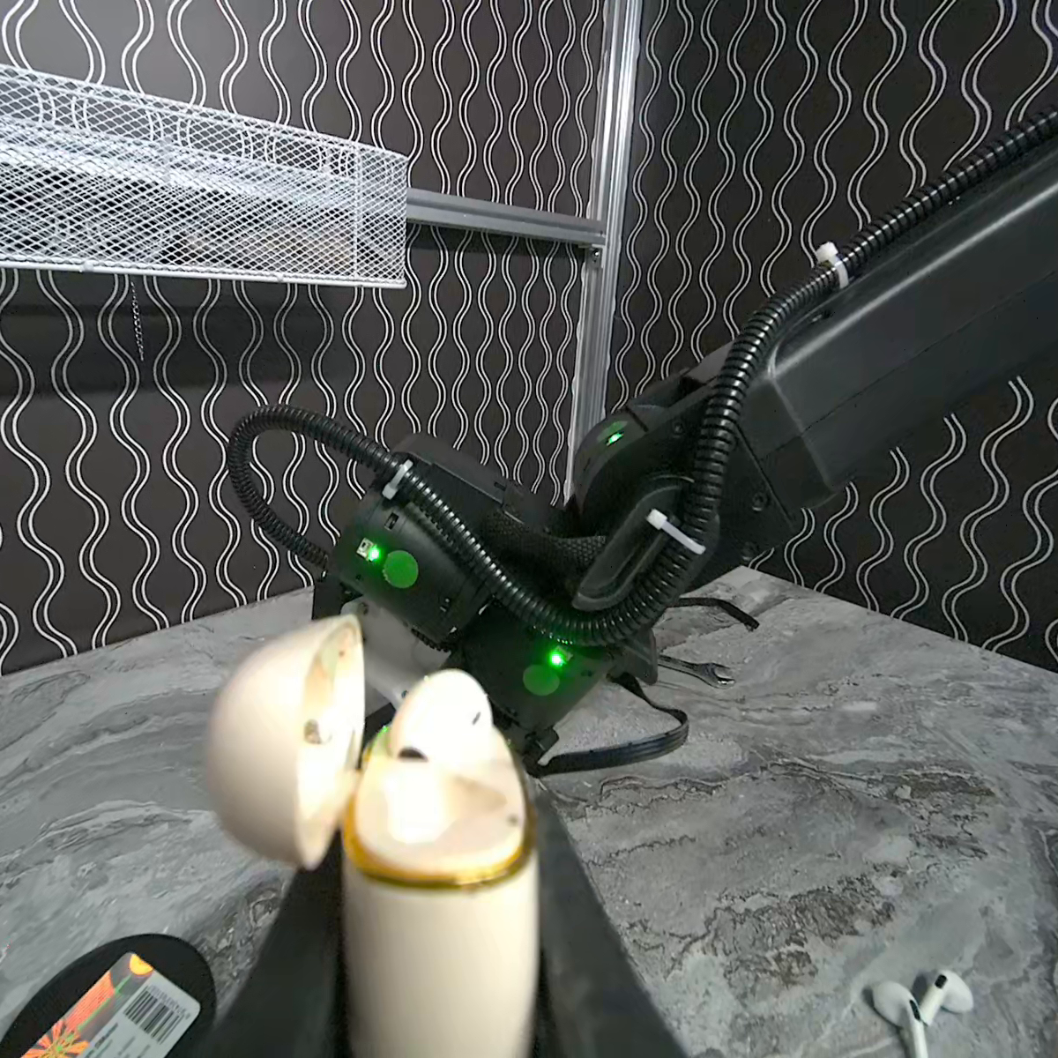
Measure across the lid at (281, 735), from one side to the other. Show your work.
Actual span ≈ 2.1 cm
Edges: (209, 727), (360, 745)
Span in pixels = √((360 − 209)² + (745 − 727)²) = 152 px
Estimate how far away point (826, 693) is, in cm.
51.8
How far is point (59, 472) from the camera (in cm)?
53.3
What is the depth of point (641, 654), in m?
0.242
